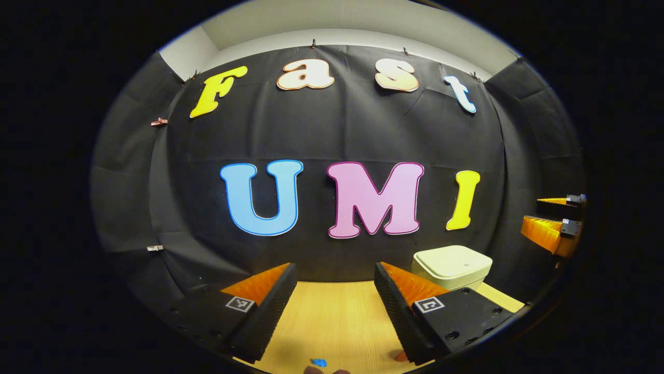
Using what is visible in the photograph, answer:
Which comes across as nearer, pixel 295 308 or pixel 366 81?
pixel 295 308

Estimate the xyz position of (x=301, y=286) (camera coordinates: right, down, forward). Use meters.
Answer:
(-0.146, 0.501, 0.638)

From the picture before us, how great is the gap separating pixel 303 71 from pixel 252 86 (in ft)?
0.800

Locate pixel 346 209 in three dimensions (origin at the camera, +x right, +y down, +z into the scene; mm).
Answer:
(47, 70, 566)

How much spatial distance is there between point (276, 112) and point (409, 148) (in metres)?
0.526

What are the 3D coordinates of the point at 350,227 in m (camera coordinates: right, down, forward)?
(0.063, 0.145, 0.574)

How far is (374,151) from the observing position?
1.820ft

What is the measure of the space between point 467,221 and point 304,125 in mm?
836

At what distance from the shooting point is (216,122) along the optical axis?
1.756 feet

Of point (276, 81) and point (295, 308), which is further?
point (276, 81)

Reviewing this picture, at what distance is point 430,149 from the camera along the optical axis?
0.558 meters

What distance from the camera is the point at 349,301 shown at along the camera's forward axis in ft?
1.739

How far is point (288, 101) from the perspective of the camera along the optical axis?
21.47 inches

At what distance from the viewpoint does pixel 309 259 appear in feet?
2.002

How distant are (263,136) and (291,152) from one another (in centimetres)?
13.4

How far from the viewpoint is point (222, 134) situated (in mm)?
536

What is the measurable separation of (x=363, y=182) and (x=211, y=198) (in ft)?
1.982

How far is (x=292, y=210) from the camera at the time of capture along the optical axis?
556 mm

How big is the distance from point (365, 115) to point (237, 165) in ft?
1.709

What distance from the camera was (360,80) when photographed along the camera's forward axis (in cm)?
55.1
